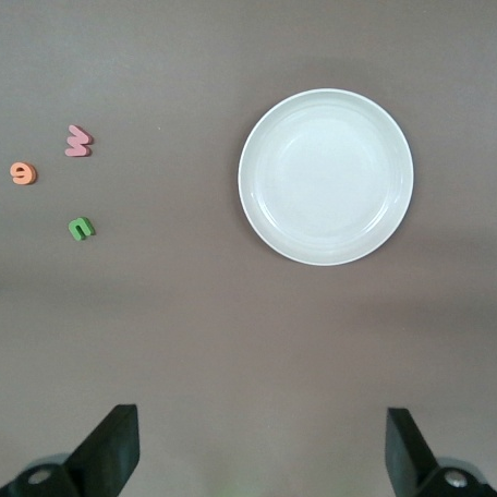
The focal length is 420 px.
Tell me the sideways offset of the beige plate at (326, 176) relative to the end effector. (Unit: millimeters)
right 52
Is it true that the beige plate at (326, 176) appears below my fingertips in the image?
no
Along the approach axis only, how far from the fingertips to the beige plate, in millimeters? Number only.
347
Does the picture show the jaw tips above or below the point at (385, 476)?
above
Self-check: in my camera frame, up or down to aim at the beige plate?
up
